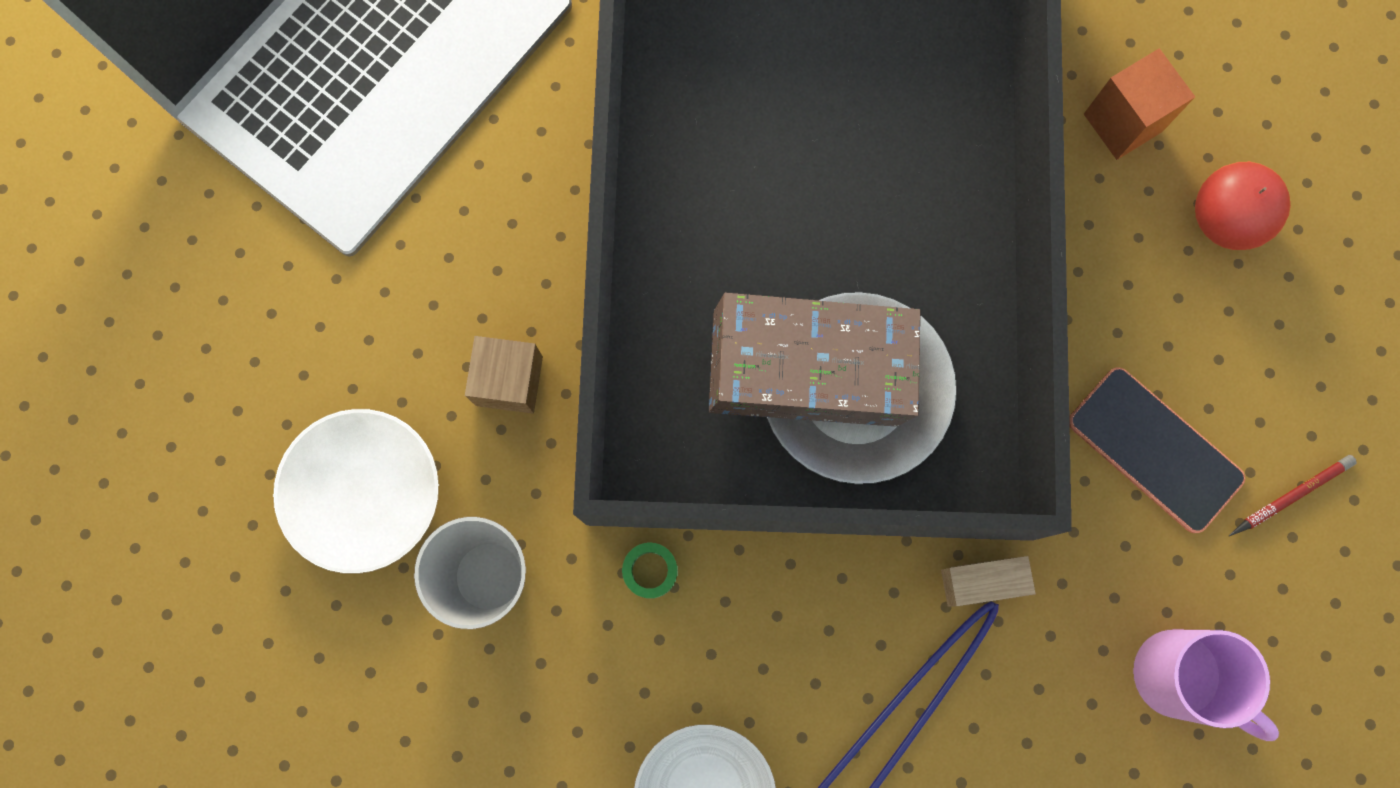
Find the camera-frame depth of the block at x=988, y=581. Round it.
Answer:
I'd say 106cm.
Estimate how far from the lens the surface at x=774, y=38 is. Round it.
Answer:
Somewhere near 119cm.
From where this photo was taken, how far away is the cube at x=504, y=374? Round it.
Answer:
Maybe 108cm.
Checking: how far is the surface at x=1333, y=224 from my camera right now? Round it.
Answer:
I'd say 116cm.
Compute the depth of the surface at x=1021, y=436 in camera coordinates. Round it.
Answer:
Around 111cm.
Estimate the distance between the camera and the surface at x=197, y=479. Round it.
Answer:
Around 112cm.
